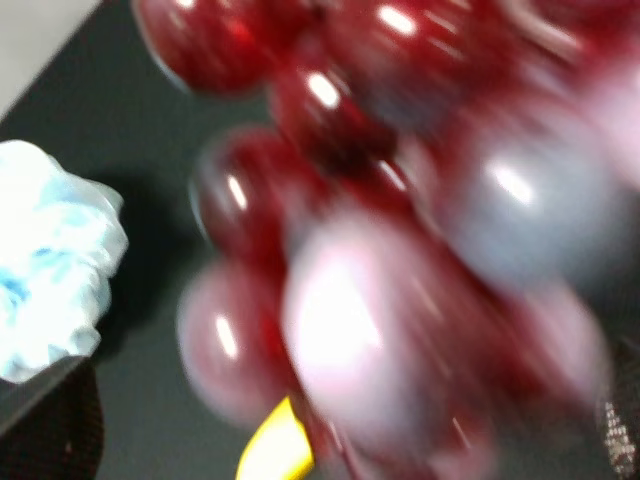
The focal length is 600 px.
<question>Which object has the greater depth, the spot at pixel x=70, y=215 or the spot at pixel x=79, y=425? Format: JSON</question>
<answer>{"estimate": "spot at pixel x=70, y=215"}</answer>
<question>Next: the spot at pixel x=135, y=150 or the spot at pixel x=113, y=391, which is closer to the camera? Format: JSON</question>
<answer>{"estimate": "spot at pixel x=113, y=391"}</answer>
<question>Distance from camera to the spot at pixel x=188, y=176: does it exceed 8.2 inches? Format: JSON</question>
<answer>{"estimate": true}</answer>
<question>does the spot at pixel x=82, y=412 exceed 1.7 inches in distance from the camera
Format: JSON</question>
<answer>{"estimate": true}</answer>
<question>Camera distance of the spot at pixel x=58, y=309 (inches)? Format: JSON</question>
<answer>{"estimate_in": 13.6}</answer>
